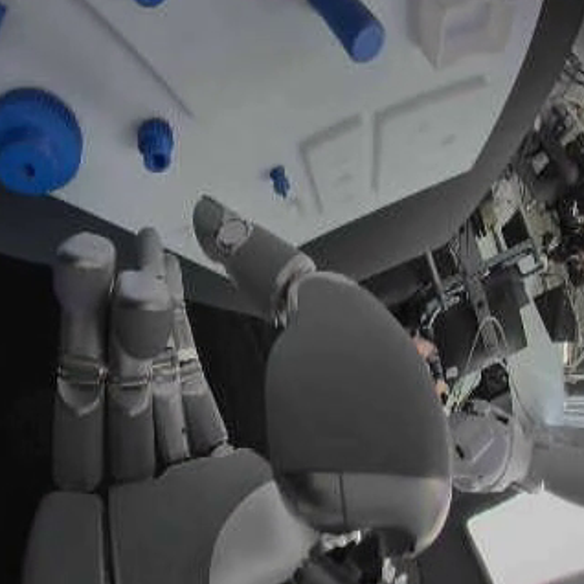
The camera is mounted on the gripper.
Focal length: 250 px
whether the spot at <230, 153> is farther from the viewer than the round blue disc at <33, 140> Yep
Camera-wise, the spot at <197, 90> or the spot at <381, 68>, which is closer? The spot at <197, 90>
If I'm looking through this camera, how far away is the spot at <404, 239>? 51.8 cm
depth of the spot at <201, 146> 15.0 cm
